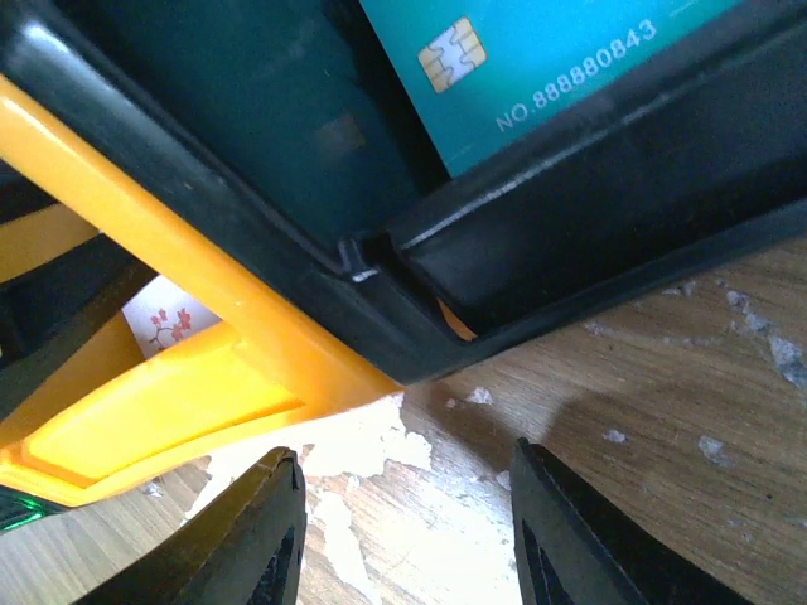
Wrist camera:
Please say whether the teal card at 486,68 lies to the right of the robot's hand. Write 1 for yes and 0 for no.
1
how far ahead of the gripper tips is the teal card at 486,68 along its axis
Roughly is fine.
~1 inch.
